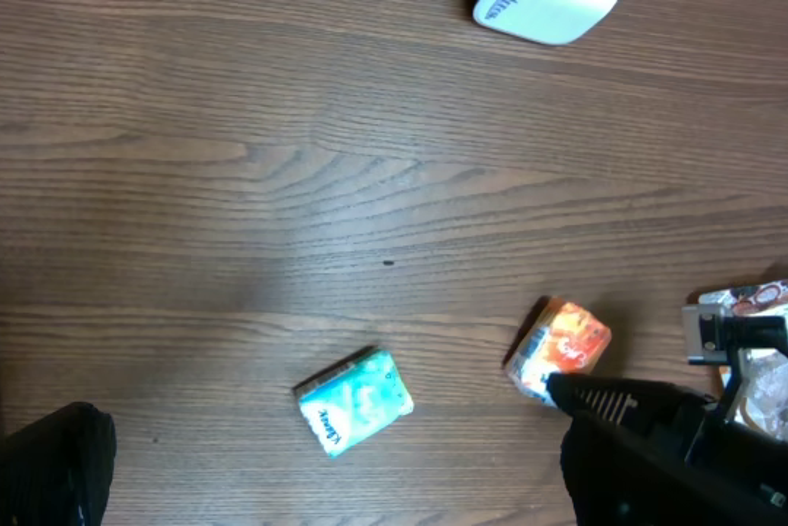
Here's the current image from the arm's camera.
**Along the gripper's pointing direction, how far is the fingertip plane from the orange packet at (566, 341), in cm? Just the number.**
23.4

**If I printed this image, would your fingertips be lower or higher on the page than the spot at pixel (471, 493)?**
Higher

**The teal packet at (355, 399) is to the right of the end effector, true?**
Yes

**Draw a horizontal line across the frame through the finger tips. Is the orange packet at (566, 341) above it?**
Yes

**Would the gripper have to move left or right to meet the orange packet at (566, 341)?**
right

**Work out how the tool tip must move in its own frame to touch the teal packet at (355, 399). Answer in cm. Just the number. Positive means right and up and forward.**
[1.5, -16.5, 19.3]

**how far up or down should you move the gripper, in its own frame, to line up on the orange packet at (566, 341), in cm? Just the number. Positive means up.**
-14.3

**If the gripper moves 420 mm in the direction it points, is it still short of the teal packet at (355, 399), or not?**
No

